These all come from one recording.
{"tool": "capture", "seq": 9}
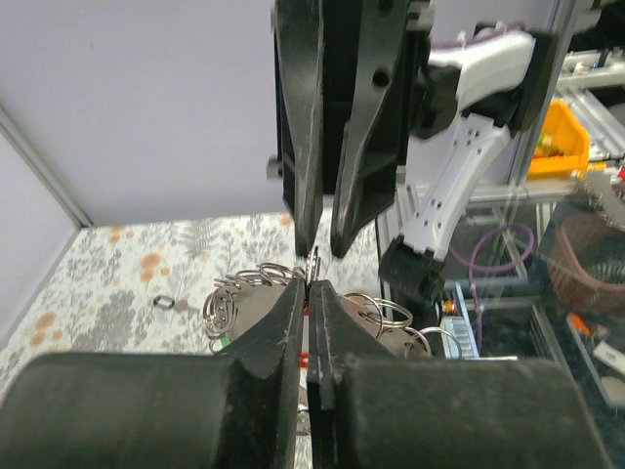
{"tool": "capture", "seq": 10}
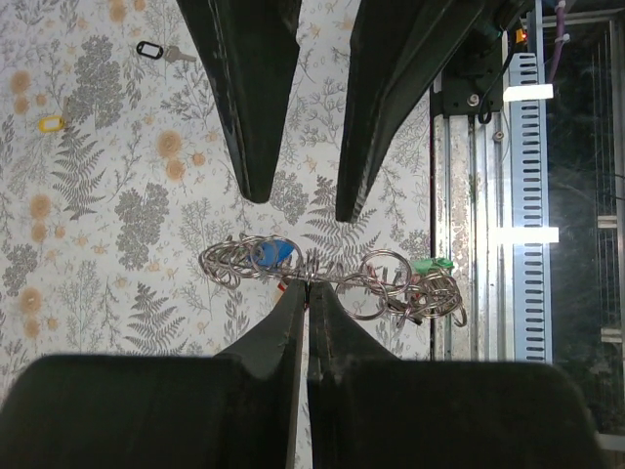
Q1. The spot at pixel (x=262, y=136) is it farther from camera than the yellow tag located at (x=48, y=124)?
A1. No

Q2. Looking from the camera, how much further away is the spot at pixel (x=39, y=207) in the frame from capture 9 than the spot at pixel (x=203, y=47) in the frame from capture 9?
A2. By about 18.4 cm.

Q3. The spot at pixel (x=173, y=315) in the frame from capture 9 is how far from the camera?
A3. Depth: 69.5 cm.

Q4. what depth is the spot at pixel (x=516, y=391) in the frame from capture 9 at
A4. 3.2 cm from the camera.

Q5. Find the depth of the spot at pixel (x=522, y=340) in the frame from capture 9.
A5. I'd say 56.9 cm.

